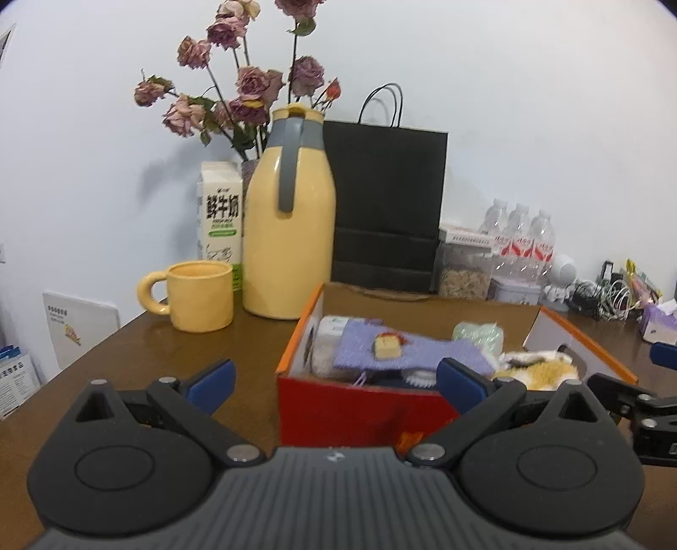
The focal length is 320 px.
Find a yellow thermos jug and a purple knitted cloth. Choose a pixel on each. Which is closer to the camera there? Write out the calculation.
Yellow thermos jug: pixel (292, 237), depth ~ 42.5 cm
Purple knitted cloth: pixel (355, 345), depth ~ 28.3 cm
Depths: 28.3 < 42.5
Answer: purple knitted cloth
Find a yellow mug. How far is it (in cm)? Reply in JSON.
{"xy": [199, 296], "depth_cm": 37.5}
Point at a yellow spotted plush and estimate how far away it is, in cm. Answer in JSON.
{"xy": [546, 370], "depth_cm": 21.9}
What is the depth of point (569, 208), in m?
0.624
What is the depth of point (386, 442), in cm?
20.3
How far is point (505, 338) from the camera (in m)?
0.410
